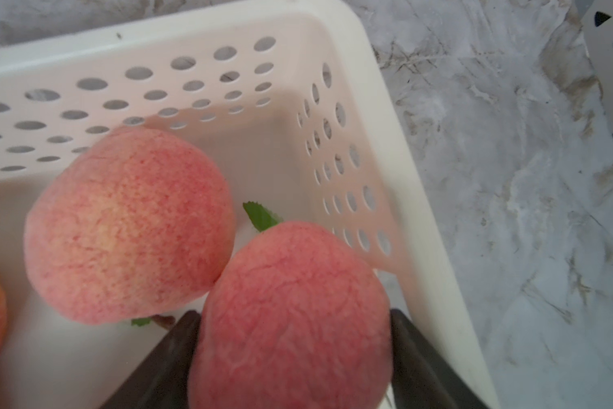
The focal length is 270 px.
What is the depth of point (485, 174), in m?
0.183
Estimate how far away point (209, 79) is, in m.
0.112
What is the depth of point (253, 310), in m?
0.073
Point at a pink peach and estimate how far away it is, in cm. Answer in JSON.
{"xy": [289, 285], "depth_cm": 7.5}
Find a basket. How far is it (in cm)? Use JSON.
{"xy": [205, 24], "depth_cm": 8.8}
